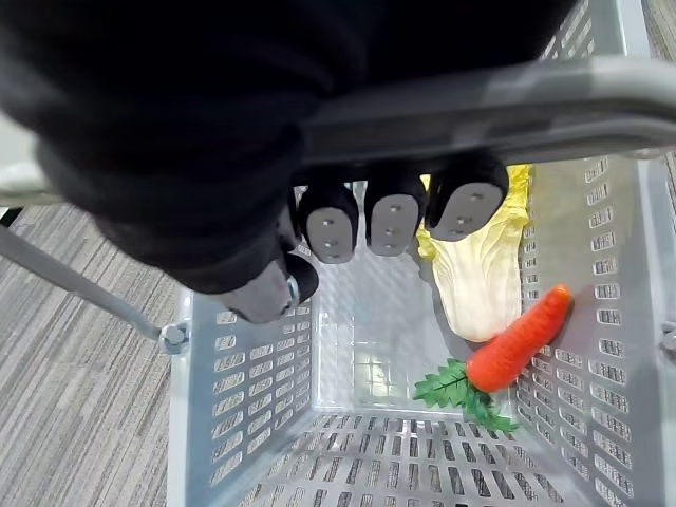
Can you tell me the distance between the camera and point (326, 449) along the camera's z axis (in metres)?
0.257

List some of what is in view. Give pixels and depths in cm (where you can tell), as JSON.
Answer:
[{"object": "carrot", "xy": [518, 344]}, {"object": "basket handle", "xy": [506, 106], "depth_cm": 5.4}]

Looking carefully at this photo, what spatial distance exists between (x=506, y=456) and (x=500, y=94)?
0.871 ft

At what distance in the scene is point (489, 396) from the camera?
28.0 cm

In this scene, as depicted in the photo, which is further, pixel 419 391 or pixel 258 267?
pixel 419 391

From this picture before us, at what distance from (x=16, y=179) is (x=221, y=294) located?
54 mm

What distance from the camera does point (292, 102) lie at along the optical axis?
51 mm

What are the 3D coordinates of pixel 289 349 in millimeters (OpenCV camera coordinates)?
(-37, 75, 286)

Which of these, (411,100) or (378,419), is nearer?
(411,100)

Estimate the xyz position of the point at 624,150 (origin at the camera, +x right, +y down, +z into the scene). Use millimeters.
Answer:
(63, -25, 67)

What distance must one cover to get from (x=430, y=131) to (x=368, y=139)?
12mm

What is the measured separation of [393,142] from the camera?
0.061m

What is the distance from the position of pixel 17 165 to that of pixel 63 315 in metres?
0.998

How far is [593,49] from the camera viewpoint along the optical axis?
15.6 cm

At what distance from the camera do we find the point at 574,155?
0.238 ft

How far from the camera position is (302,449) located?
0.256 metres

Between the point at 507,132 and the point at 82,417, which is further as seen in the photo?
the point at 82,417

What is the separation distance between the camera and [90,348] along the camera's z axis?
73.9 centimetres
